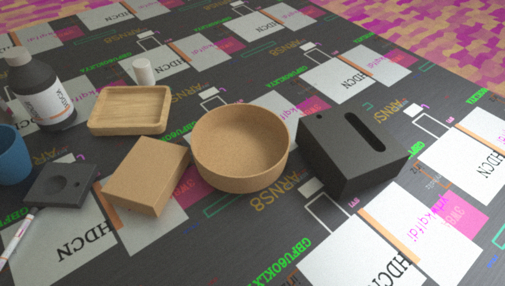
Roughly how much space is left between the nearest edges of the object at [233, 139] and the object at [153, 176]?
5 millimetres.
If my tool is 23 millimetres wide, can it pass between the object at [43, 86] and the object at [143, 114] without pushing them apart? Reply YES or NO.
YES.
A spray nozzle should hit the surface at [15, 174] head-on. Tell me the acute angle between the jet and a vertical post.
74 degrees.
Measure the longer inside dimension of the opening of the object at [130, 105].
109 millimetres.
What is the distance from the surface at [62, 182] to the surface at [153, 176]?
138 millimetres.
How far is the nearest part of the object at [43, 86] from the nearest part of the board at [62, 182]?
77 millimetres.
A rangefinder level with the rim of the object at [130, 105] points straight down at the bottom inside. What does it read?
13 millimetres.
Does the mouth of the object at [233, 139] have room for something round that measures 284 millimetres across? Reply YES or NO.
NO.
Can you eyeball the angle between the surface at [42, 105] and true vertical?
0 degrees.
